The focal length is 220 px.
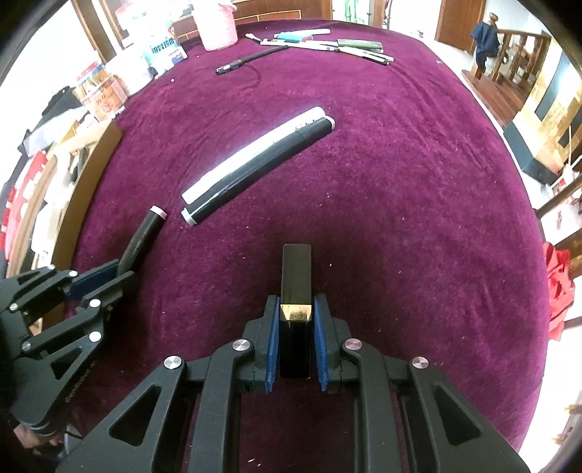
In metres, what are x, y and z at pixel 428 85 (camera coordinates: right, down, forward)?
(0.196, -0.231, 0.214)

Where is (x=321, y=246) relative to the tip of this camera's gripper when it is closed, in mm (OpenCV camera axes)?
(18, -36, 15)

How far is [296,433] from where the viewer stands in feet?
0.329

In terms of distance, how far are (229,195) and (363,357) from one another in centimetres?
13.9

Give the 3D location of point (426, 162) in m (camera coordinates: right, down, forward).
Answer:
(0.119, -0.074, 0.163)

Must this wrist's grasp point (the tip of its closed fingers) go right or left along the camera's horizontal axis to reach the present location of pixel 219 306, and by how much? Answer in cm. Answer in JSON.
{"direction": "left", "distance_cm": 4.8}

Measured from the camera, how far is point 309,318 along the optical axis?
0.359 ft

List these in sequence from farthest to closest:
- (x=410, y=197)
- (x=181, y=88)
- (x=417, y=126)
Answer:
(x=181, y=88) → (x=417, y=126) → (x=410, y=197)

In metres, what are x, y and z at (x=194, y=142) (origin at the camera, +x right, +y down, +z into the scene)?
(-0.101, -0.107, 0.198)

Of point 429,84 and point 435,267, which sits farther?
point 429,84

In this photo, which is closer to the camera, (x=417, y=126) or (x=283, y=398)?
(x=283, y=398)

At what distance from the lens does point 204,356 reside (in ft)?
0.406

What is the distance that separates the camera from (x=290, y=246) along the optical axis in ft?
0.427

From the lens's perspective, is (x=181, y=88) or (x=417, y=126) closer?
(x=417, y=126)

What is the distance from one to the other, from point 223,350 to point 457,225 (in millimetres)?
175

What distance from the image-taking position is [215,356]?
7.1cm

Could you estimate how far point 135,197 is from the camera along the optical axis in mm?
180

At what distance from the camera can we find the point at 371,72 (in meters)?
0.230

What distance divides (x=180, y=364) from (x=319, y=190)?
140 mm

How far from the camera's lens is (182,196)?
0.172 meters

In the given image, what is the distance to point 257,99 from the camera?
0.217 metres

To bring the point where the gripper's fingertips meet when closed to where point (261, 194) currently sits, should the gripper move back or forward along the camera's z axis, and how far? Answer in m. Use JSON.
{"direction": "forward", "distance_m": 0.034}

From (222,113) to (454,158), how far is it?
25.0cm

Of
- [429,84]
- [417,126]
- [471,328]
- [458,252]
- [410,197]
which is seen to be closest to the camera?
[471,328]

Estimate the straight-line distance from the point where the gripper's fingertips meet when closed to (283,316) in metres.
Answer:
0.019

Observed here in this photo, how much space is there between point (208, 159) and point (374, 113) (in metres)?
0.171

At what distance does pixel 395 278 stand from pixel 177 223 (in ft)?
0.545
